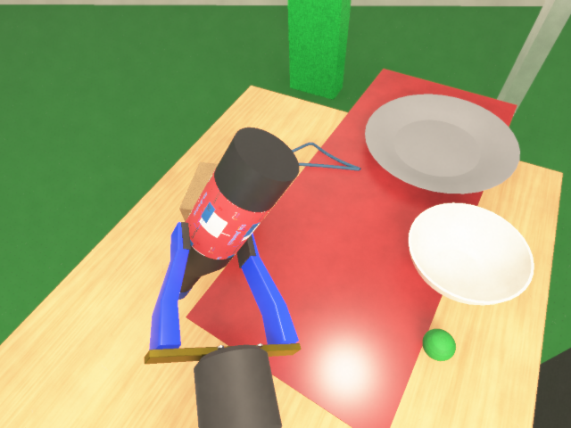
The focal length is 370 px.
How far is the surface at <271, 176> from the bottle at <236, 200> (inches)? 1.4
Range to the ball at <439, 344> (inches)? 17.2
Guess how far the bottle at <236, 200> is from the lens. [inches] 11.6
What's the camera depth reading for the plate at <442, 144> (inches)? 27.2
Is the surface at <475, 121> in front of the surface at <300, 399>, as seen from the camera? No
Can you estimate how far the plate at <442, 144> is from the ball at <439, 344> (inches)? 15.6
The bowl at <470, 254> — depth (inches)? 21.5
